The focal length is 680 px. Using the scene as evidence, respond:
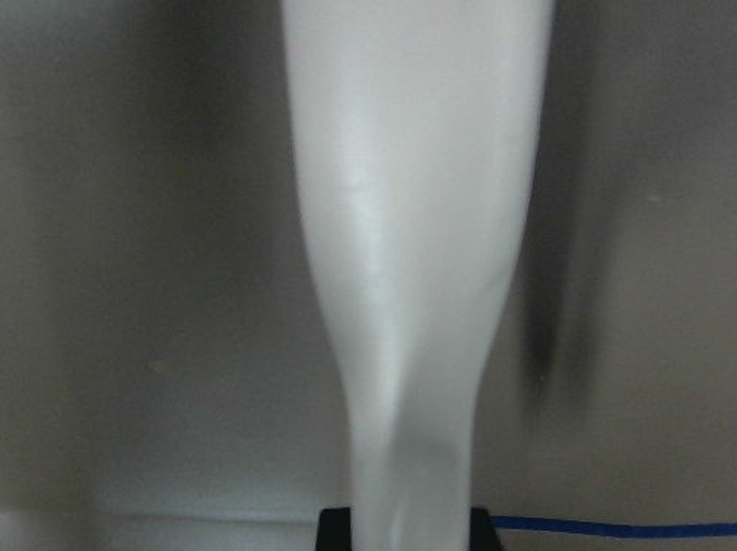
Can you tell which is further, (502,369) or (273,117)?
(502,369)

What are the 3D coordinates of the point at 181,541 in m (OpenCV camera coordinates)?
(-0.091, 0.130, 0.324)

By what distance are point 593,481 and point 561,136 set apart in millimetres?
166

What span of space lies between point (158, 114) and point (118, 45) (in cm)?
2.1

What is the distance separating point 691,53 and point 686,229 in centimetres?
5.8

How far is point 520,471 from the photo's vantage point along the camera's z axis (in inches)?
11.53

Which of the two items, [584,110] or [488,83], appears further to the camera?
[584,110]

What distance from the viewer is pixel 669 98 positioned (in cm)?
19.9

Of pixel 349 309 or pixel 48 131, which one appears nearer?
pixel 349 309

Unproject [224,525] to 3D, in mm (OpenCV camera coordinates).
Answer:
(-69, 119, 316)

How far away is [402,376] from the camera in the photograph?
141 mm

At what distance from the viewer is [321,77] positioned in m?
0.146

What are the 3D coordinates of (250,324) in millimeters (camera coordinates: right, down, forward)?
(-43, 18, 247)

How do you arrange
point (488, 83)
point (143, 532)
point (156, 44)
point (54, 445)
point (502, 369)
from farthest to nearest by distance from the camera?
point (143, 532)
point (54, 445)
point (502, 369)
point (156, 44)
point (488, 83)

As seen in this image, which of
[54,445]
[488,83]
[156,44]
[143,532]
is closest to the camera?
[488,83]

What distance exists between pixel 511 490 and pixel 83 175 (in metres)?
0.218

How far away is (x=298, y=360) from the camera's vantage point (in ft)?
0.842

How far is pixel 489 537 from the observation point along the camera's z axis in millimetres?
139

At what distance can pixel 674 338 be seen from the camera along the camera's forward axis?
9.83 inches

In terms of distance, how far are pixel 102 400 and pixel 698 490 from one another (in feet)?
0.852

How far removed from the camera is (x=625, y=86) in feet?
0.646

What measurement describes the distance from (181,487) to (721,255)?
0.781 ft

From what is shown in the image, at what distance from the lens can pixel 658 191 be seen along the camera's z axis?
0.708 ft
